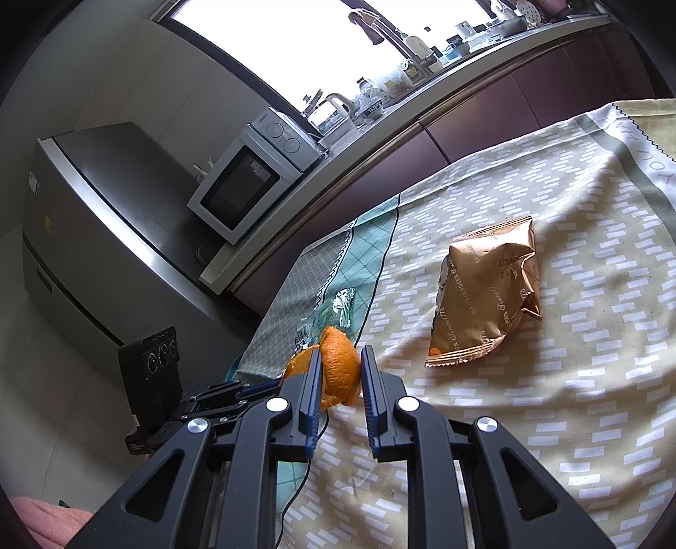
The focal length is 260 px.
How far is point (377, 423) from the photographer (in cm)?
7.3

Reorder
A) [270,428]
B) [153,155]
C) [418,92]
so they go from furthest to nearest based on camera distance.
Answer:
1. [153,155]
2. [418,92]
3. [270,428]

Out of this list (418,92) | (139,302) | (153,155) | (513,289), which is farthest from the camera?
(153,155)

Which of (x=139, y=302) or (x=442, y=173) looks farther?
(x=139, y=302)

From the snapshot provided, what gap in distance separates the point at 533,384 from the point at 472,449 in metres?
0.070

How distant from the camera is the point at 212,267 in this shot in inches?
30.61

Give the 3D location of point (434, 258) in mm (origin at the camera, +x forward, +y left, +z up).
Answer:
(217, -84, 30)

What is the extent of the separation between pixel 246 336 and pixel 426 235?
67.7 centimetres

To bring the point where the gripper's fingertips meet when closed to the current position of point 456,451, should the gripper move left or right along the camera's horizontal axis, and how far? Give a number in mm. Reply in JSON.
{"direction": "right", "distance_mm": 35}

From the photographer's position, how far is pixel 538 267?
0.435ft

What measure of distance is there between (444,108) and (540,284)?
572 millimetres

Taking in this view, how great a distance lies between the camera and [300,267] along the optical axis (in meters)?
0.458

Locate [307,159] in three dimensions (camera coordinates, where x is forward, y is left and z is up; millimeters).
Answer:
(729, 101, 414)

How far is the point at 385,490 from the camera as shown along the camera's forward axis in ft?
0.380

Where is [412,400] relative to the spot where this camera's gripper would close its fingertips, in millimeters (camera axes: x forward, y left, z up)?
(-50, -23, 0)

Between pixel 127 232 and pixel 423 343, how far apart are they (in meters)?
0.831

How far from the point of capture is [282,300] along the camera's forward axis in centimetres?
41.7

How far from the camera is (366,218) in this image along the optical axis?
0.373 metres

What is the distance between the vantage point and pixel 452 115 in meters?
0.478

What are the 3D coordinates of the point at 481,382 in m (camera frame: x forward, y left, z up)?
(0.123, -0.079, -0.050)

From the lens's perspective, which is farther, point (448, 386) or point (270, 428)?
point (448, 386)

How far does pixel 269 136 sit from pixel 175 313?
61.6 centimetres

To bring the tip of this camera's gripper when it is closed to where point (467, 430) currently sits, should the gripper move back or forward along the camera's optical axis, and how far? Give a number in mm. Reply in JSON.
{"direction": "back", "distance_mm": 60}

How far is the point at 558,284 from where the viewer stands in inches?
4.57

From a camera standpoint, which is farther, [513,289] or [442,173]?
[442,173]

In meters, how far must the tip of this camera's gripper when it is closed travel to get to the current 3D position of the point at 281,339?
0.221

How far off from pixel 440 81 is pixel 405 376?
64.1cm
